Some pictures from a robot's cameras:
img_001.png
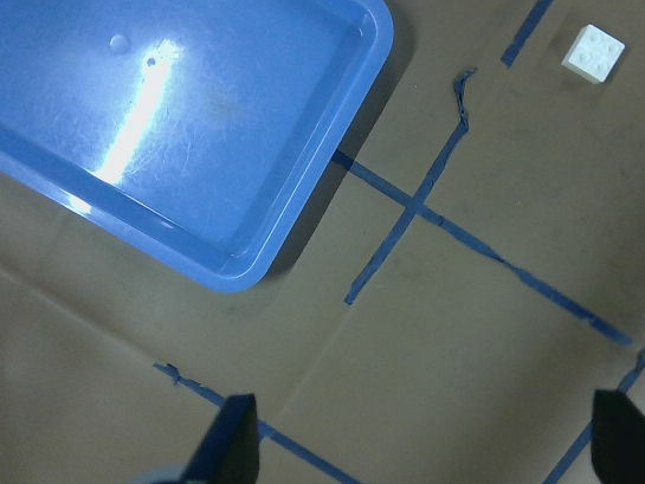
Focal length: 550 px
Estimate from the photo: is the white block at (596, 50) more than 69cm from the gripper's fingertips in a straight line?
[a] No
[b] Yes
[a]
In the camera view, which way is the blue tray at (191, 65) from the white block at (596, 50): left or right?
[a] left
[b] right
[a]
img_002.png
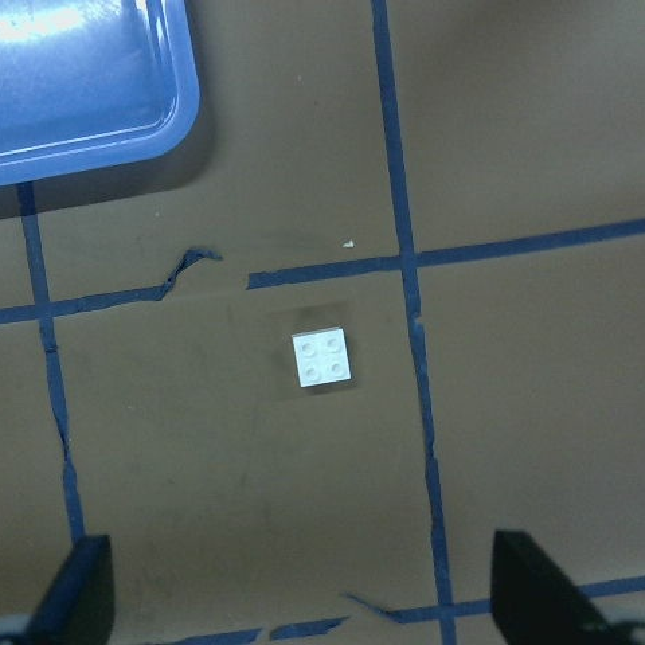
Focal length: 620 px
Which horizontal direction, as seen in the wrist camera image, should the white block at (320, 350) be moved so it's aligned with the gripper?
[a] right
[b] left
[b]
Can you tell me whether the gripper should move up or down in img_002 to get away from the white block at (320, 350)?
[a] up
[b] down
[b]
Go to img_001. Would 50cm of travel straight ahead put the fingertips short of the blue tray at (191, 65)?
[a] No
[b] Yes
[a]
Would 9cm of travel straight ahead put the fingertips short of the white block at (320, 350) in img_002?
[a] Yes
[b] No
[a]
